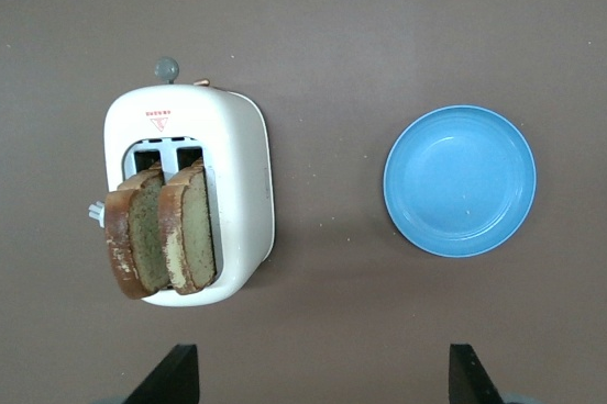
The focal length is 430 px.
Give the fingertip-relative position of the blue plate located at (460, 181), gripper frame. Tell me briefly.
Approximately 6.0 in right, 1.6 in up and 16.0 in forward.
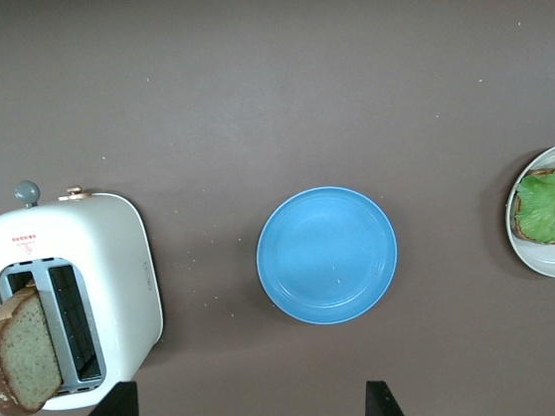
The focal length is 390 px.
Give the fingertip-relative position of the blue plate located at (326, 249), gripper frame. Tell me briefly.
Approximately 3.1 in right, 0.7 in up and 15.5 in forward.
